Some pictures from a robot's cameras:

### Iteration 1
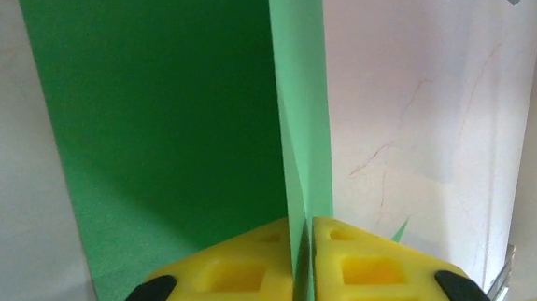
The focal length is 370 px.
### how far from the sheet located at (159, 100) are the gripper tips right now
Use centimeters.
5.2


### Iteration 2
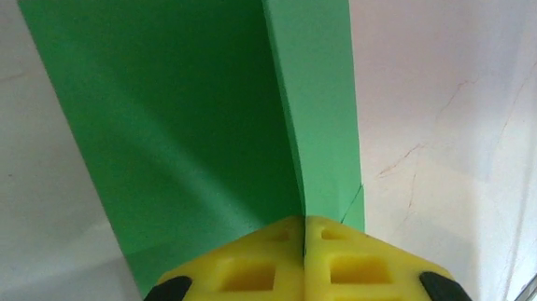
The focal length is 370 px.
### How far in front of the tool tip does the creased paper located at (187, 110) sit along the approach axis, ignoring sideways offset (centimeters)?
2.1


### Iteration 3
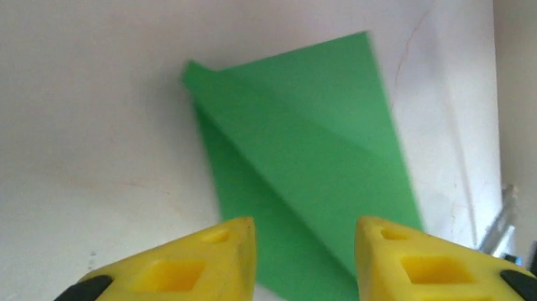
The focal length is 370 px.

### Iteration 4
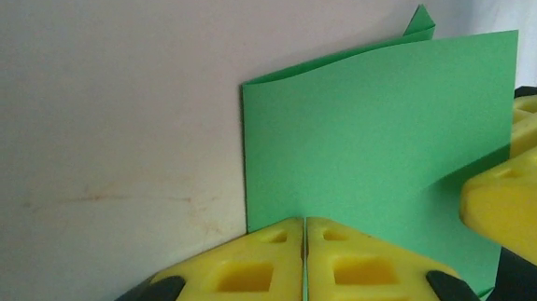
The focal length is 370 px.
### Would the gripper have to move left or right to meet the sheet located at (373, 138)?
right

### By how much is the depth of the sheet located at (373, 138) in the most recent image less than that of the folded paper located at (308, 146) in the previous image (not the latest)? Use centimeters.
6.6

